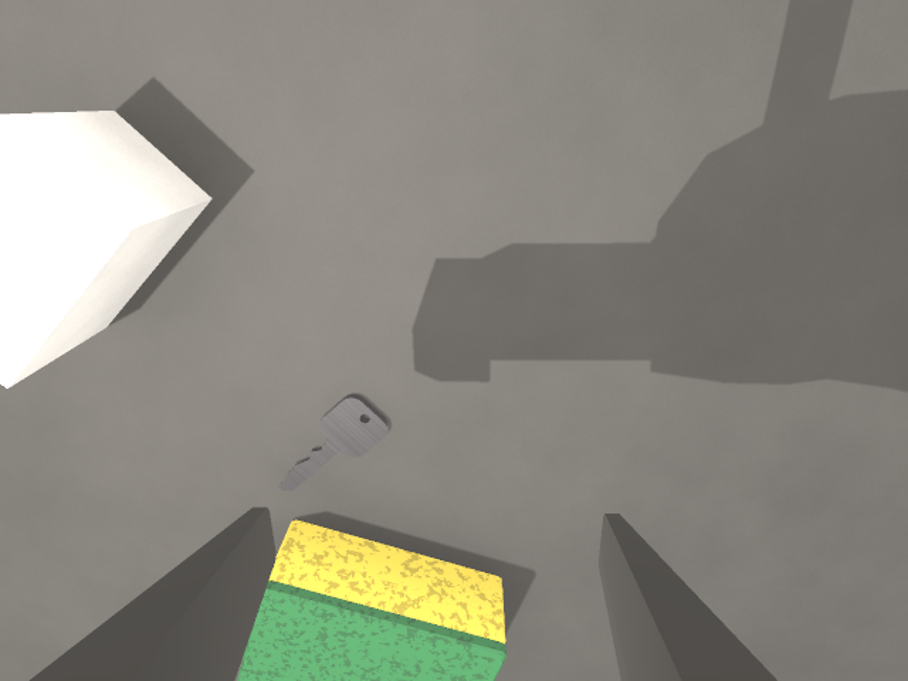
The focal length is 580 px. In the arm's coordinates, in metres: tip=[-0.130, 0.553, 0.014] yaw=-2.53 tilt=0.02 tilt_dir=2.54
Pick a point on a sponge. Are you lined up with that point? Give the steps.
Sponge: at (372, 615)
Spot straight below the gripper: (449, 377)
Offset right in the image ≈ -0.028 m
Offset up in the image ≈ -0.080 m
Image right, in the arm's axes = (cos(yaw), sin(yaw)) = (cos(-2.53), sin(-2.53)) = (-0.819, -0.574)
Image up, in the arm's axes = (-sin(yaw), cos(yaw)) = (0.574, -0.819)
Move = offset right × image right + offset up × image up = -0.028 × (-0.819, -0.574) + (-0.080) × (0.574, -0.819) = (-0.023, 0.082) m
Goal = tip + move = (-0.130, 0.553) + (-0.023, 0.082) = (-0.153, 0.635) m
Length of the move = √((-0.023)² + 0.082²) = 0.085 m
Lined up (within 0.02 m)? 0.085 ≥ 0.02, so no
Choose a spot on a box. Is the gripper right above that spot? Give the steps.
Box: at (78, 229)
Spot straight below the gripper: (449, 377)
Offset right in the image ≈ -0.094 m
Offset up in the image ≈ 0.067 m
Image right, in the arm's axes = (cos(yaw), sin(yaw)) = (cos(-2.53), sin(-2.53)) = (-0.819, -0.574)
Image up, in the arm's axes = (-sin(yaw), cos(yaw)) = (0.574, -0.819)
Move = offset right × image right + offset up × image up = -0.094 × (-0.819, -0.574) + 0.067 × (0.574, -0.819) = (0.115, -0.001) m
Goal = tip + move = (-0.130, 0.553) + (0.115, -0.001) = (-0.015, 0.552) m
Length of the move = √(0.115² + (-0.001)²) = 0.115 m
Lined up (within 0.02 m)? 0.115 ≥ 0.02, so no
